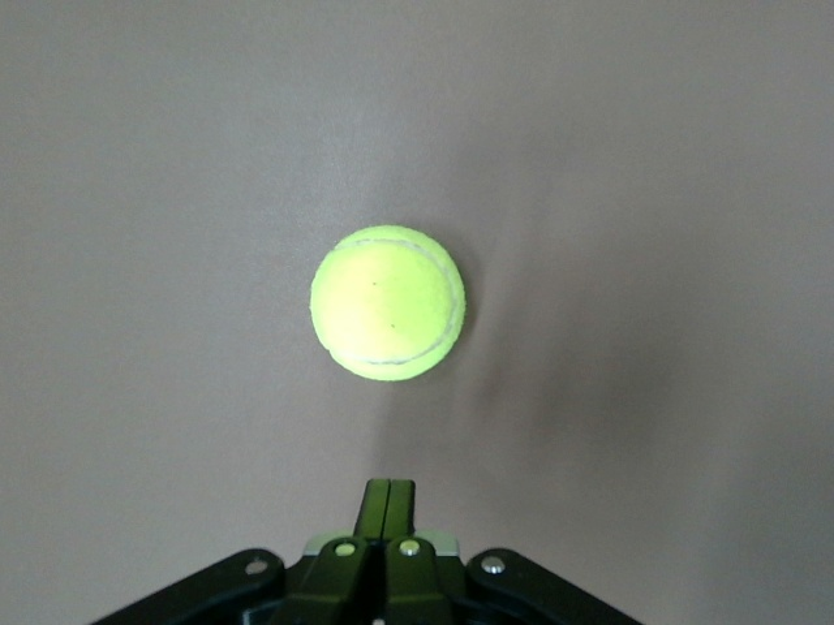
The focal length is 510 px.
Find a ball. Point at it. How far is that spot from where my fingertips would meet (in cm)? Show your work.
Where the fingertips would meet: pixel (389, 508), depth ≈ 16.4 cm
Ball: pixel (387, 302), depth ≈ 20.5 cm
Ahead = object depth - fingertip depth = 20.5 - 16.4 = 4.1 cm
Right of the fingertips ≈ -0.3 cm
Down from the fingertips ≈ -6.8 cm
Distance = sqrt(ahead^2 + right^2 + down^2) = sqrt(4.1^2 + (-0.3)^2 + (-6.8)^2) = 7.9 cm
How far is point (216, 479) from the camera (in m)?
0.263
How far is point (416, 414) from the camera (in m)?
0.257
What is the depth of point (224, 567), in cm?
11.0
